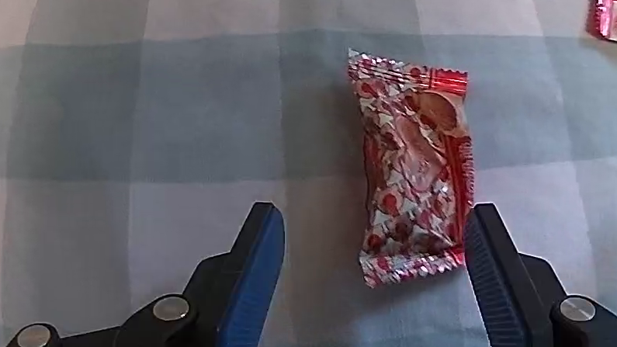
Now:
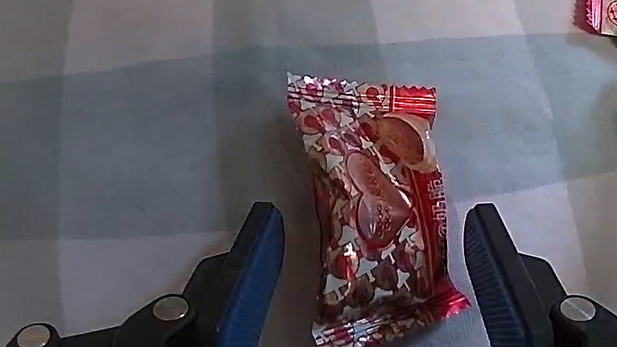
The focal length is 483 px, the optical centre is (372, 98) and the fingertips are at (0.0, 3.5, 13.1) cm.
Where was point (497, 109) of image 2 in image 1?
[519, 94]
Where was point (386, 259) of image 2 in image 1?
[423, 203]
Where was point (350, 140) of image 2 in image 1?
[397, 106]
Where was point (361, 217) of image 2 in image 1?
[406, 165]
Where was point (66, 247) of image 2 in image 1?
[136, 189]
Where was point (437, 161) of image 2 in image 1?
[468, 129]
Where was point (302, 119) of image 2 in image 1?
[359, 85]
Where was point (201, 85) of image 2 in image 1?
[267, 57]
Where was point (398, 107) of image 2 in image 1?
[436, 85]
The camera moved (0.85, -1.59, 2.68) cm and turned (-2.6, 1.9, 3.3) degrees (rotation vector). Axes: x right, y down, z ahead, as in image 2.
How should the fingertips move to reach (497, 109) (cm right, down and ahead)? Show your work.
In image 1: (519, 94)
Lens distortion: small
Corrected for the turn = (519, 94) rotated by (2.6, -1.9, -3.3) degrees = (501, 64)
Parallax in y = 64 - 109 = -45 px
Pixels from centre = 64 - 98 = -34 px
Depth = (focal length * move down - pixels from centre * move ahead) / parallax = (483 * (-1.59) - (-34) * 2.68) / (-45) = (-767.97 - (-91.12)) / (-45) = -676.85 / (-45) = 15.0 cm
Right of the camera = (x - centre x) * depth / focal length = (497 - 372) * 15.0 / 483 = 3.9 cm
Down from the camera = (y - centre y) * depth / focal length = (109 - 98) * 15.0 / 483 = 0.3 cm
Offset = (right, down, depth) - fingertips = (3.9, 0.3, 15.0) - (0.0, 3.5, 13.1) = (3.9, -3.2, 1.9) cm
Would the fingertips close on that exact spot? no
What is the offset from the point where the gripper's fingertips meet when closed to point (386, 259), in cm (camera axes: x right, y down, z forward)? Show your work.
In image 1: (423, 203)
Lens distortion: small
Corrected for the turn = (423, 203) rotated by (2.6, -1.9, -3.3) degrees = (412, 177)
Parallax in y = 177 - 259 = -82 px
Pixels from centre = 177 - 98 = 79 px
Depth = (focal length * move down - pixels from centre * move ahead) / parallax = (483 * (-1.59) - 79 * 2.68) / (-82) = (-767.97 - 211.72) / (-82) = -979.69 / (-82) = 11.9 cm
Right of the camera ≈ 0.3 cm
Down from the camera ≈ 4.2 cm
Offset = (right, down, depth) - fingertips = (0.3, 4.2, 11.9) - (0.0, 3.5, 13.1) = (0.3, 0.7, -1.2) cm
Would the fingertips close on that exact spot? yes
